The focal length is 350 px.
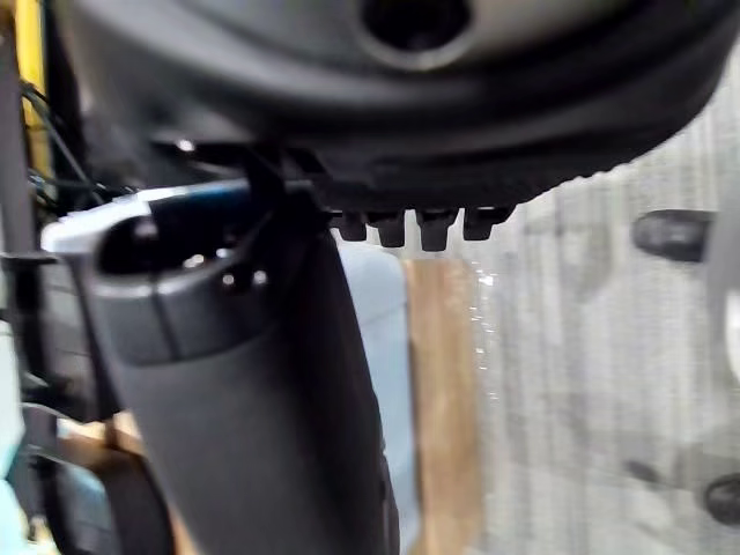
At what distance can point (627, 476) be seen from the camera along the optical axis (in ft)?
1.986

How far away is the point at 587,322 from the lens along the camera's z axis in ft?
1.979

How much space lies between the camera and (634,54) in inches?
1.65

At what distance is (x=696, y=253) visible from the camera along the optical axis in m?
0.497

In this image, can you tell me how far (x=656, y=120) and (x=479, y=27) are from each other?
33 millimetres

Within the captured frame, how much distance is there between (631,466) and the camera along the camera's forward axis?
59.9 cm

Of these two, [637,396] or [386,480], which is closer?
[386,480]

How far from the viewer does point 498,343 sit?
2.289 feet

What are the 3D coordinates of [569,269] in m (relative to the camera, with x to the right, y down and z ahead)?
(0.332, -0.022, 0.606)

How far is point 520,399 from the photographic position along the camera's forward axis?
2.270 ft

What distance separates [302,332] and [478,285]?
26.93 inches

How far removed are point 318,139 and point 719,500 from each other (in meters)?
0.801

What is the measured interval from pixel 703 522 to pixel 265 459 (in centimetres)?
82.3

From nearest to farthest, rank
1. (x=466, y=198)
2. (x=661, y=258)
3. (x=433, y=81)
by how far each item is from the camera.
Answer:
(x=433, y=81) < (x=466, y=198) < (x=661, y=258)

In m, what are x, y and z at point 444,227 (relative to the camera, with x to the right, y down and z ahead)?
(0.023, -0.019, 0.119)

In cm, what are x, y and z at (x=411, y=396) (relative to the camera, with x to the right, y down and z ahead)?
(5.7, 19.4, 59.7)

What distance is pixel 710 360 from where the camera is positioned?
0.518 m

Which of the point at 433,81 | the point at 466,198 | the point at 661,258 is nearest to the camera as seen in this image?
the point at 433,81

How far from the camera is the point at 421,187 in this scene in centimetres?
6.3

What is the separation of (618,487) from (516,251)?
0.454 m

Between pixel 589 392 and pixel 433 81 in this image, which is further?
pixel 589 392

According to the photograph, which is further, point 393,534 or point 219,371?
point 393,534

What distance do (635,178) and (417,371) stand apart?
0.461 meters
